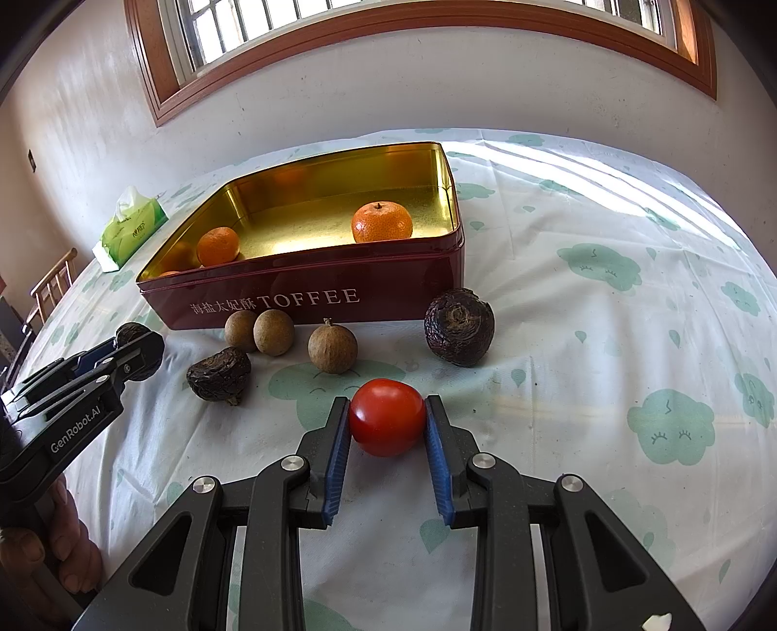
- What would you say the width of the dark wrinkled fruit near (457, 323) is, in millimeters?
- Approximately 34 millimeters
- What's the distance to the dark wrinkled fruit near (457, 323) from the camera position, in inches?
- Approximately 5.3 inches
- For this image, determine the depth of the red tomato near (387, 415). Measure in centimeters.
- Approximately 10.4 centimeters
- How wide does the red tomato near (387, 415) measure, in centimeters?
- Approximately 2.9 centimeters
